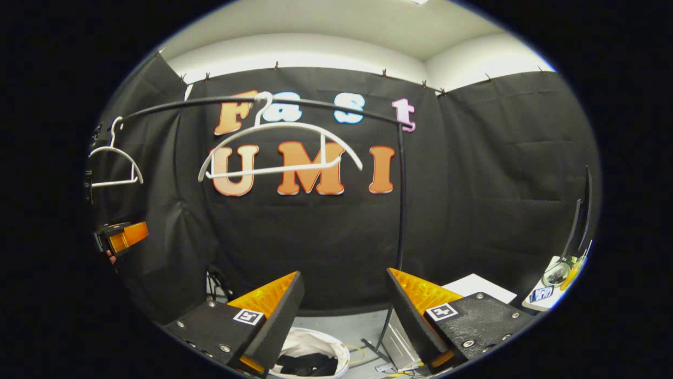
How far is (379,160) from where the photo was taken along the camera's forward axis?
1094 mm

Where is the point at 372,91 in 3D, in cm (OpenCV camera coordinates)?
(25.8, -80.8, 106.6)

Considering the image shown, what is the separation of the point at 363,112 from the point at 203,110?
1118 millimetres

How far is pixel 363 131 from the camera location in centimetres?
106.7

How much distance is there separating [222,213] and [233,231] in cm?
14.4

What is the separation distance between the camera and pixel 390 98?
3.567 ft

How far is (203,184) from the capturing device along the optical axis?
89.6cm

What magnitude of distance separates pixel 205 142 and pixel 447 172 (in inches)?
70.50

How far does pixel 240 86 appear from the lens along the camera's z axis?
86.1 cm

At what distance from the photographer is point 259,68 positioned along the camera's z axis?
878 mm

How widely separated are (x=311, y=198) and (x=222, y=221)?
598mm

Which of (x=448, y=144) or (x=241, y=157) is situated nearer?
(x=241, y=157)

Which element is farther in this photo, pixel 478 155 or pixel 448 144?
pixel 448 144

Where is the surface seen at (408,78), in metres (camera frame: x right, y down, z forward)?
(0.862, -1.520, 1.564)

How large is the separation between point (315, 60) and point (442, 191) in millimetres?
1680

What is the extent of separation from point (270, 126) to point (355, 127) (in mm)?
843

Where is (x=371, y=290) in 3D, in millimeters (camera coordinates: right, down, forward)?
(269, 894, 1131)

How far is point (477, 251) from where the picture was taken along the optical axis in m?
0.882

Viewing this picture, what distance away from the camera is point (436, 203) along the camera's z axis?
1178 millimetres

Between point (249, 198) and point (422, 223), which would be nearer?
point (249, 198)

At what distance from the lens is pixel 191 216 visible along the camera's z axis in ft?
2.593
